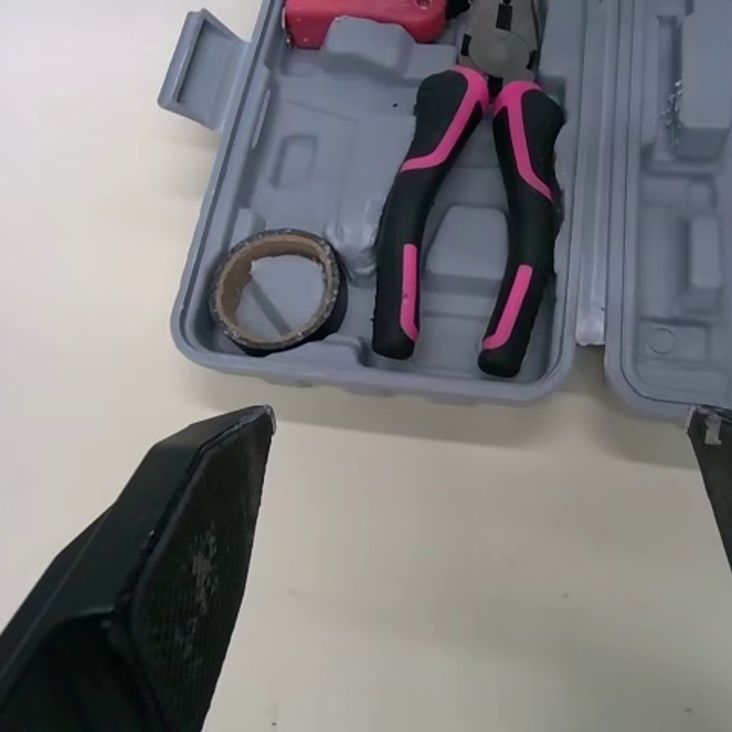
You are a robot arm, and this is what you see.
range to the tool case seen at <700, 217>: 0.185 m
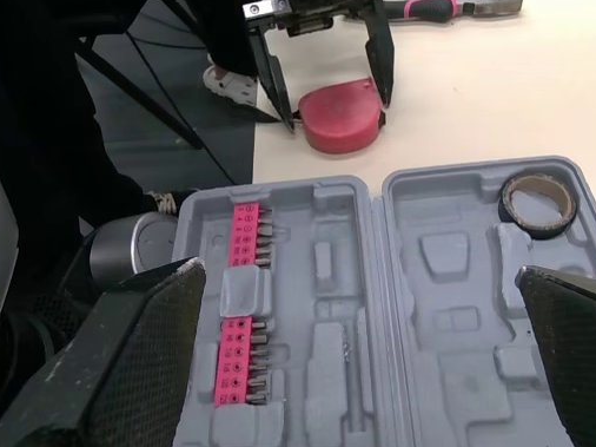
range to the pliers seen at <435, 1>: 0.389 m
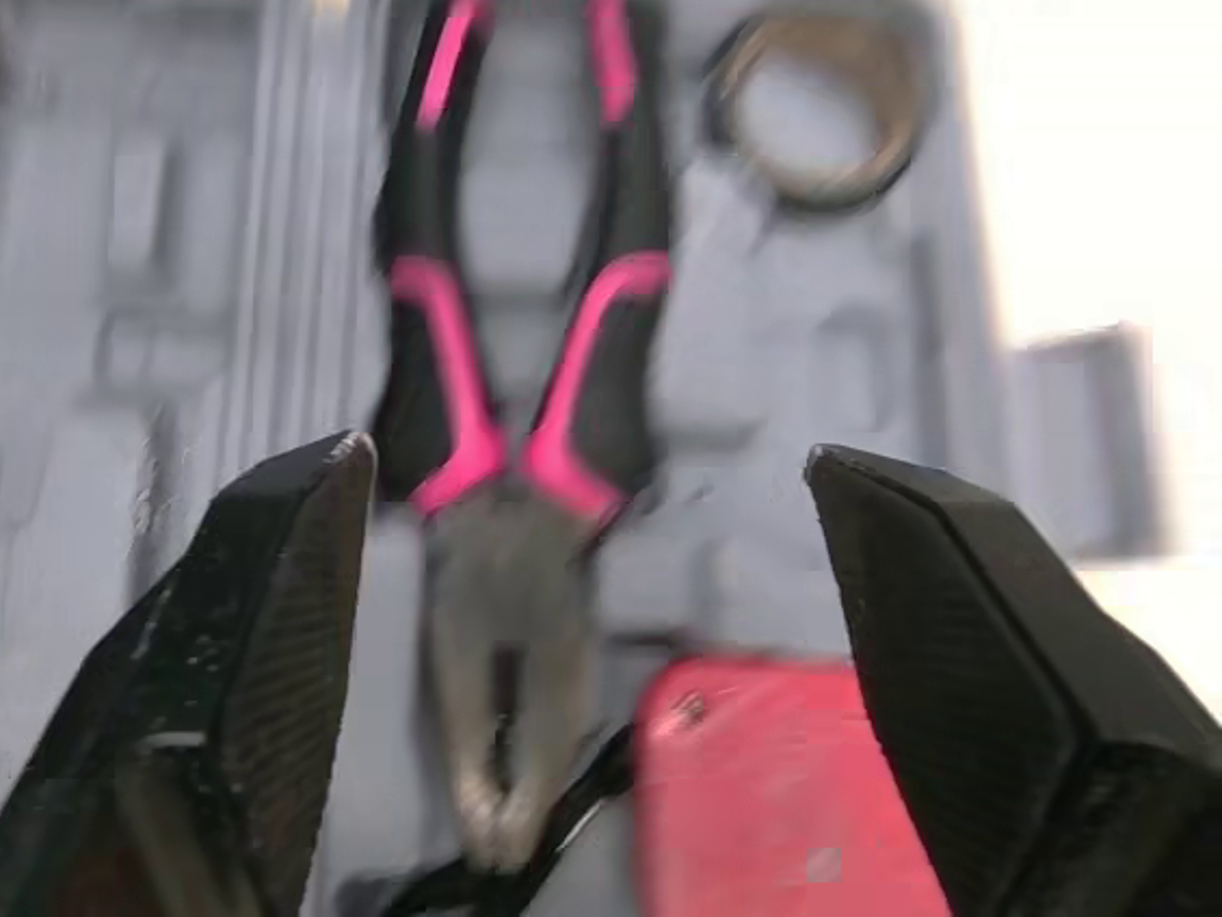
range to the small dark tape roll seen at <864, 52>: 0.171 m
